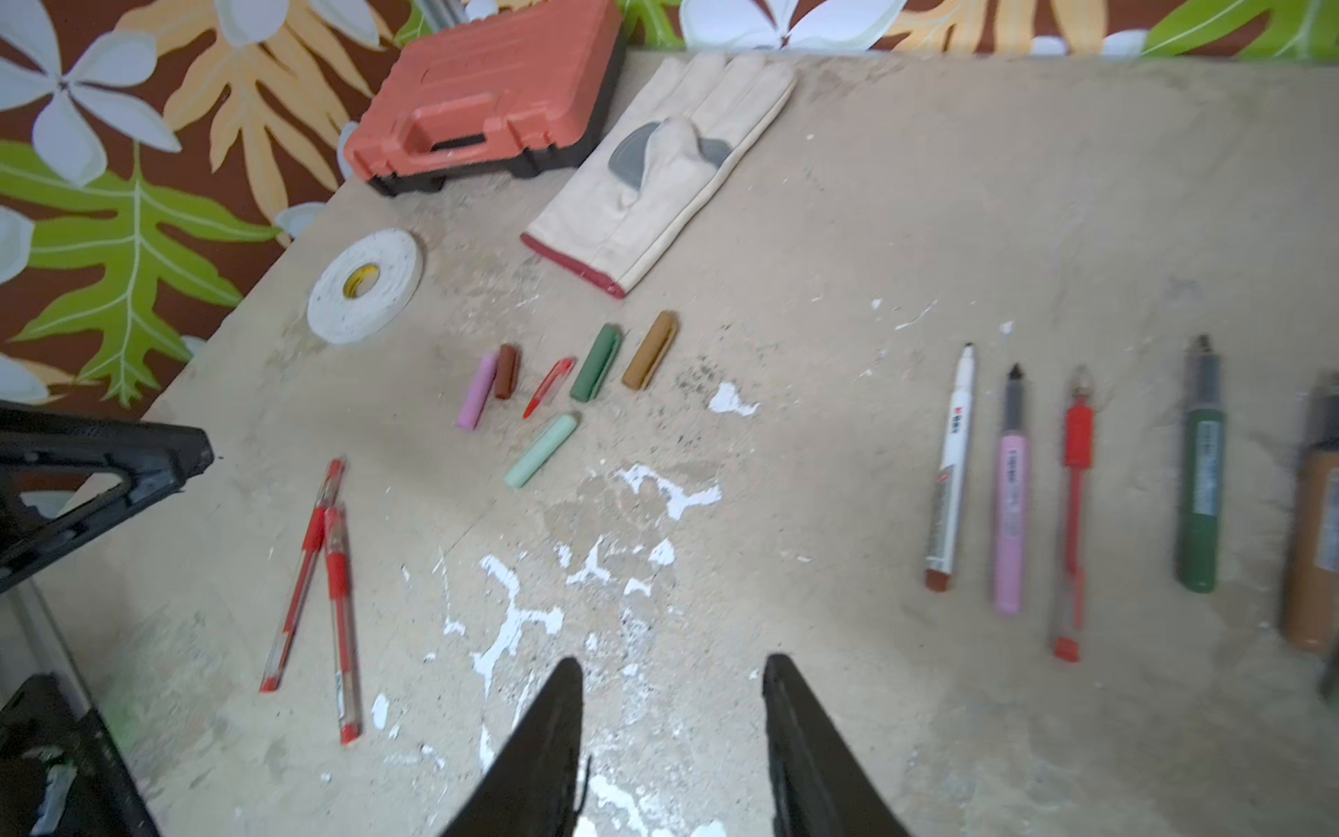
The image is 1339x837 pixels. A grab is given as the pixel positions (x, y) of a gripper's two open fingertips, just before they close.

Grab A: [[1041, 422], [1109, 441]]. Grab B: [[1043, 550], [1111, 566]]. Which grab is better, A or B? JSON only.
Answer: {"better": "A", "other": "misses"}

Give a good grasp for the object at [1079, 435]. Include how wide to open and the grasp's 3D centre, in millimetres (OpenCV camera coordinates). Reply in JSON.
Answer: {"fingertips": [[1041, 427], [1109, 446]], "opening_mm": 28, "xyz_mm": [205, 9, 236]}

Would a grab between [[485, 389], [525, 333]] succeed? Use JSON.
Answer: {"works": false, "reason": "finger_hits_object"}

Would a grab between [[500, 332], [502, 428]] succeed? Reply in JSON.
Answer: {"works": true}

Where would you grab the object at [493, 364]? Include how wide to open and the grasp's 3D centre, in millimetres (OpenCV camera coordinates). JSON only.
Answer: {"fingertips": [[460, 382], [534, 397]], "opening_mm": 72, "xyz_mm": [-129, -19, 355]}

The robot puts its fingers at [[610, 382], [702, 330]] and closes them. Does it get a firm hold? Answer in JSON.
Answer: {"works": false, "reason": "slips"}

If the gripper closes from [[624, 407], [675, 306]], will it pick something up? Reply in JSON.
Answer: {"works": true}

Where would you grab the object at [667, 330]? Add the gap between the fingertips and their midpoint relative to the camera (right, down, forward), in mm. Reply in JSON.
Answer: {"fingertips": [[633, 347], [676, 364]], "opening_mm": 37, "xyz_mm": [-9, -40, 327]}

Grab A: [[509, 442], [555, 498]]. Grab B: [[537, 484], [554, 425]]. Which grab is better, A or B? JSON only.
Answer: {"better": "A", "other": "slips"}

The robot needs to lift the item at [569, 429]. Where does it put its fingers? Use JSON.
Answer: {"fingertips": [[531, 438], [559, 469]]}

